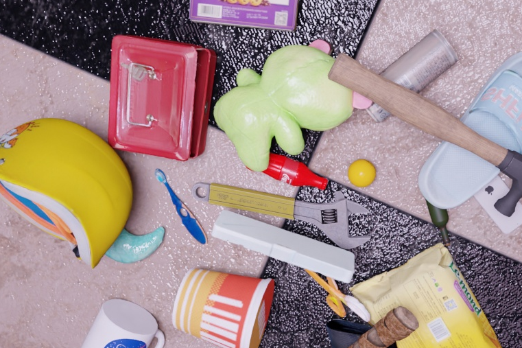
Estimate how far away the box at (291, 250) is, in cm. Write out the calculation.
Endpoints: (214, 222), (354, 269)
Physical size ≈ 20.7 cm
Size in pixels = √((354 - 214)² + (269 - 222)²) = 148 px
Focal length ≈ 630 px
Distance from the camera = focal length × physical size / size in pixels = 630 × 20.7 / 148 = 88.1 cm
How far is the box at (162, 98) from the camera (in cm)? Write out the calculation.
Endpoints: (160, 39), (160, 157)
Physical size ≈ 16.3 cm
Size in pixels = 157 - 39 = 118 px
Distance from the camera = focal length × physical size / size in pixels = 630 × 16.3 / 118 = 87.0 cm
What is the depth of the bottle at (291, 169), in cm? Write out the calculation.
Endpoints: (268, 162), (327, 184)
Physical size ≈ 9.1 cm
Size in pixels = √((327 - 268)² + (184 - 162)²) = 63 px
Distance from the camera = focal length × physical size / size in pixels = 630 × 9.1 / 63 = 91.0 cm
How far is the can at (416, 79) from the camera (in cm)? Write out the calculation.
Endpoints: (367, 110), (449, 44)
Physical size ≈ 14.3 cm
Size in pixels = √((449 - 367)² + (110 - 44)²) = 105 px
Distance from the camera = focal length × physical size / size in pixels = 630 × 14.3 / 105 = 85.8 cm
